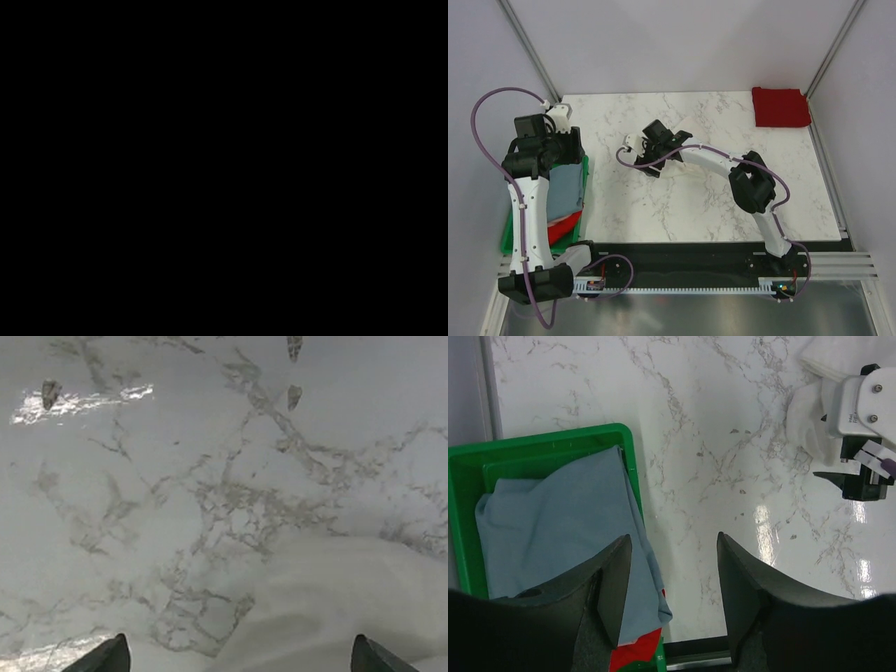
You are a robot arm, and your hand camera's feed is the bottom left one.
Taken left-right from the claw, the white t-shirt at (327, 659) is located 3 centimetres right.
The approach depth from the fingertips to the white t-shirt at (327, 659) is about 3 centimetres.
